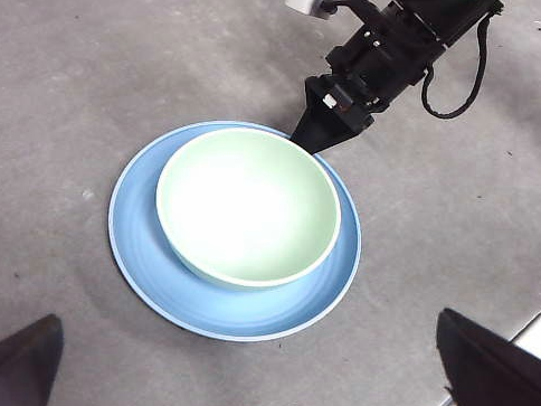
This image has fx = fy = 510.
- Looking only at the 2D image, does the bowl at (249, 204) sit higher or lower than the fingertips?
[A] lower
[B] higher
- B
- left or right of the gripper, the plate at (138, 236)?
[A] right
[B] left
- B
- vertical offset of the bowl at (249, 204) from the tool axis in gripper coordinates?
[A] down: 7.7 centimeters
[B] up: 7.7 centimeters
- A
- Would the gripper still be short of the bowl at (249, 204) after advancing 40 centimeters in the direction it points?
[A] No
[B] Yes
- A
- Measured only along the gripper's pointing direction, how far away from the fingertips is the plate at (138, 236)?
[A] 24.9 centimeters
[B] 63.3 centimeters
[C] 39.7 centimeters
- A
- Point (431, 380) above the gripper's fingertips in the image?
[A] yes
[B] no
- B
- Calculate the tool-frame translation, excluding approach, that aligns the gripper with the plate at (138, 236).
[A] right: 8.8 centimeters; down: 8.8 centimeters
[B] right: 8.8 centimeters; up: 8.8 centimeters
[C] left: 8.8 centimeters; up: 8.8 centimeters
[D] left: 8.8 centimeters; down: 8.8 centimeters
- D
